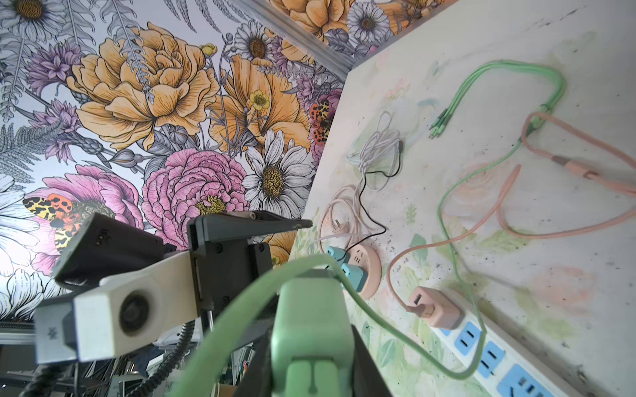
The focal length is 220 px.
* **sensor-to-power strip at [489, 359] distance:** 22.8 centimeters
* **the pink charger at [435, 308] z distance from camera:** 24.3 centimeters
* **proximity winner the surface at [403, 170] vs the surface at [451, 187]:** The surface at [451, 187]
